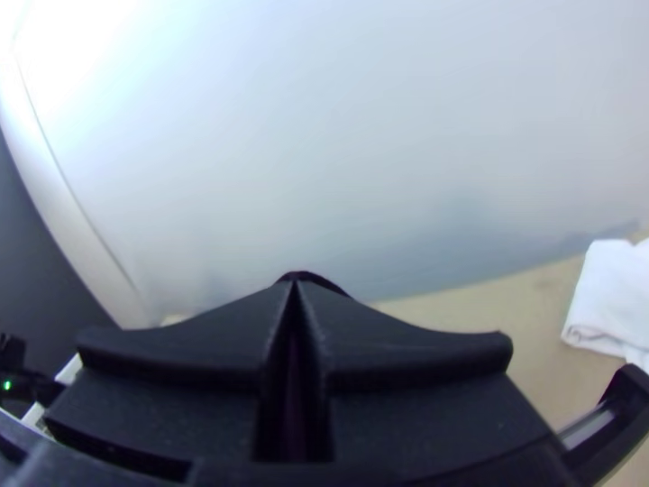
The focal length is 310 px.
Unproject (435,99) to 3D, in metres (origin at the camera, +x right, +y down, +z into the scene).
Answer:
(0.183, -0.223, 0.435)

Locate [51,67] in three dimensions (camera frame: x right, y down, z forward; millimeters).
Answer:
(-871, -539, 572)

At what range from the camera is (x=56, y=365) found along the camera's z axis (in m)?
1.062

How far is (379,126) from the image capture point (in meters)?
0.488

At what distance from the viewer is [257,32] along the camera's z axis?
17.06 inches

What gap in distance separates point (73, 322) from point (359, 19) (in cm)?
179.8

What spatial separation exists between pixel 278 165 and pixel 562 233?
0.597 metres

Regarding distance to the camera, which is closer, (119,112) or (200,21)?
(200,21)

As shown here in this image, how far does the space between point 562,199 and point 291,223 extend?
561 millimetres

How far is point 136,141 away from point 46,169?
0.711 metres

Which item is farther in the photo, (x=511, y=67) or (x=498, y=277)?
(x=498, y=277)

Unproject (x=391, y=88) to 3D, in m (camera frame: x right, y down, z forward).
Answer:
(0.113, -0.244, 0.444)

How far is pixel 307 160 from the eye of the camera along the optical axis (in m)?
0.559

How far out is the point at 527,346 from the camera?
33.2 centimetres

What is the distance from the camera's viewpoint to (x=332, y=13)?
15.36 inches

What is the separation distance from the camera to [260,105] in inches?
20.39

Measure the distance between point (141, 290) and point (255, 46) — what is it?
1012 millimetres

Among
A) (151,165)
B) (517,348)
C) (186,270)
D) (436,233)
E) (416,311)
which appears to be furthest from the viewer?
(186,270)

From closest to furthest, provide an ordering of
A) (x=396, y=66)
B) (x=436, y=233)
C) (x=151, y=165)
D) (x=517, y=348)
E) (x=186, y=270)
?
(x=517, y=348) < (x=396, y=66) < (x=436, y=233) < (x=151, y=165) < (x=186, y=270)

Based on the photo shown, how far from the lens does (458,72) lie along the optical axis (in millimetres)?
399

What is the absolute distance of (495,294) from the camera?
0.433 meters

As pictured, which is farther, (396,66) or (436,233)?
(436,233)

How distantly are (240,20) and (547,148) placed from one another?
58.9 centimetres
